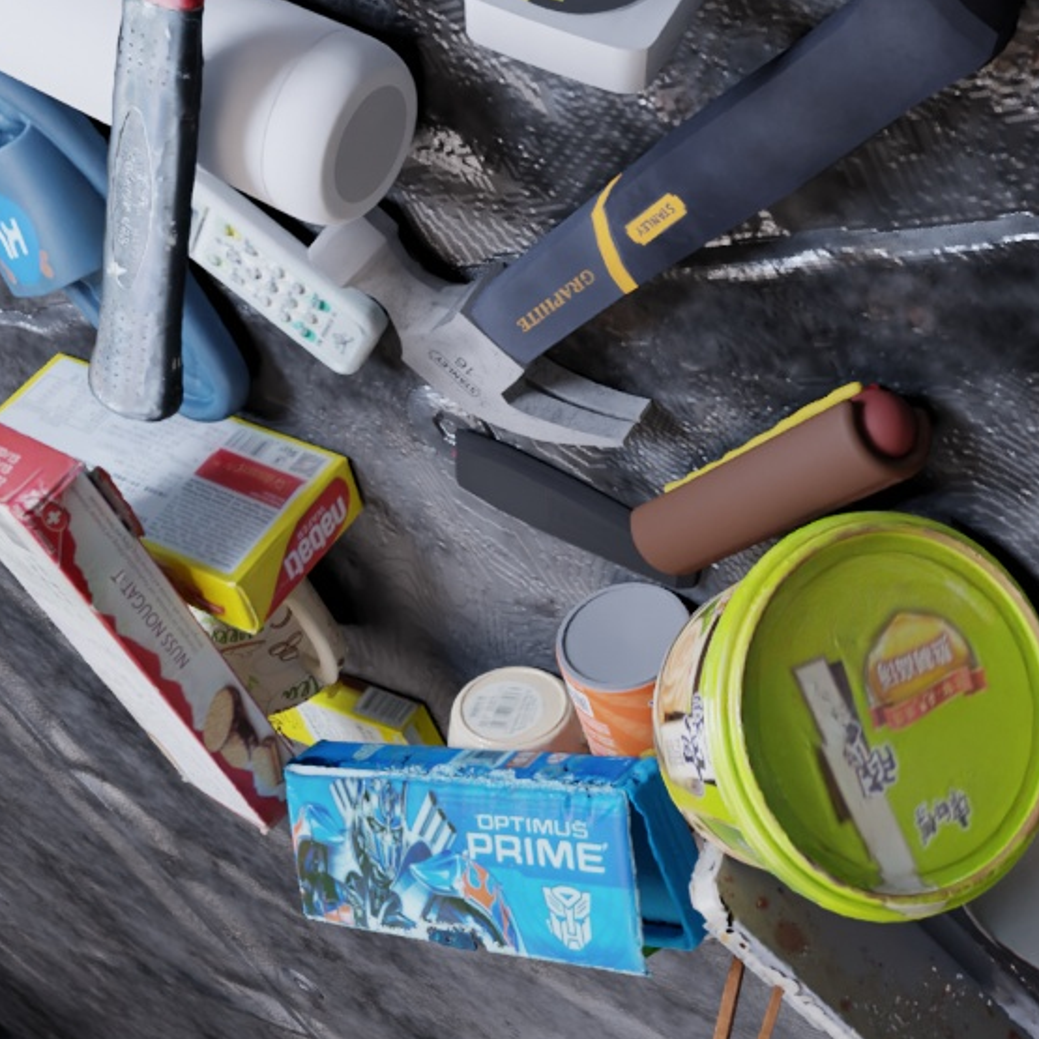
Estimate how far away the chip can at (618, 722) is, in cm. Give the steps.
Edges: (634, 579), (647, 948)
Actual size across the view ≈ 18.0 cm
Size in pixels = √((647 - 634)² + (948 - 579)²) = 369 px
Focal length ≈ 1720 px
Depth = focal length × actual size / size in pixels = 1720 × 18.0 / 369 = 83.9 cm
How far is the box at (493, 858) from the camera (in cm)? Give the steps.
Edges: (290, 837), (695, 861)
Actual size across the view ≈ 19.6 cm
Size in pixels = √((695 - 290)² + (861 - 837)²) = 406 px
Depth = focal length × actual size / size in pixels = 1720 × 19.6 / 406 = 83.0 cm
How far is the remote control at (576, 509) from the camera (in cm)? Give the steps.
Edges: (454, 453), (699, 575)
Actual size across the view ≈ 12.2 cm
Size in pixels = √((699 - 454)² + (575 - 453)²) = 274 px
Depth = focal length × actual size / size in pixels = 1720 × 12.2 / 274 = 76.6 cm
